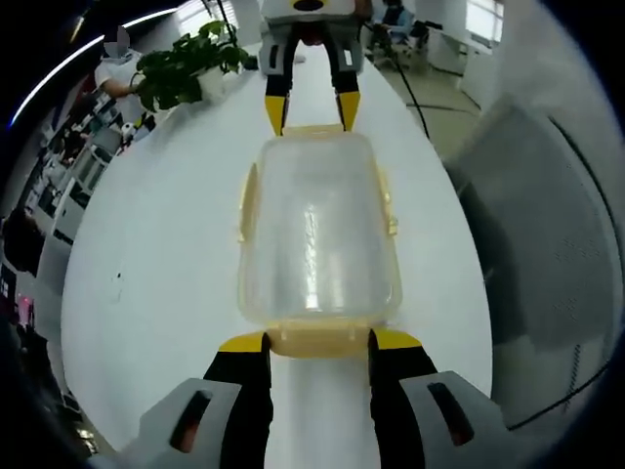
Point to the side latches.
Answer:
(248, 199)

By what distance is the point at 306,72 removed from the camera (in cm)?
48.6

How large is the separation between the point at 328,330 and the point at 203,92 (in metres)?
0.667

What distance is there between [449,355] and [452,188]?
22.1 cm

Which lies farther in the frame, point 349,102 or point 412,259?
point 412,259

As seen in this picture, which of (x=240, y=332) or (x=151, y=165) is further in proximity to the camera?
(x=151, y=165)

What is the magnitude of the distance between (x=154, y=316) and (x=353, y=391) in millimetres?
283

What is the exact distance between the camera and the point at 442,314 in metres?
0.181

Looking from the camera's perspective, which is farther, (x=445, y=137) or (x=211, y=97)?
(x=445, y=137)

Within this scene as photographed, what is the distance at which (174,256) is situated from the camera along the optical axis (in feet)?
0.843

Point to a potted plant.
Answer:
(186,66)

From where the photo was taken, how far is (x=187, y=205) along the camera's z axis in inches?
11.67

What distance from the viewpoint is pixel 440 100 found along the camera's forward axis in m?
1.694

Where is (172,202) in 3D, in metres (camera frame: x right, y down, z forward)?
(-0.266, -0.060, 0.308)

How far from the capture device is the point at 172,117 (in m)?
0.528

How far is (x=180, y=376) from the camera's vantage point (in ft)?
0.582

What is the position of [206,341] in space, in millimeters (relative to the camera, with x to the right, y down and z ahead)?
(-133, 127, 199)

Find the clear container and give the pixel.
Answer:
[318,229]

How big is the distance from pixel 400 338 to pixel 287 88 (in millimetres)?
219

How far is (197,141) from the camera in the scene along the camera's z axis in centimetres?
38.9
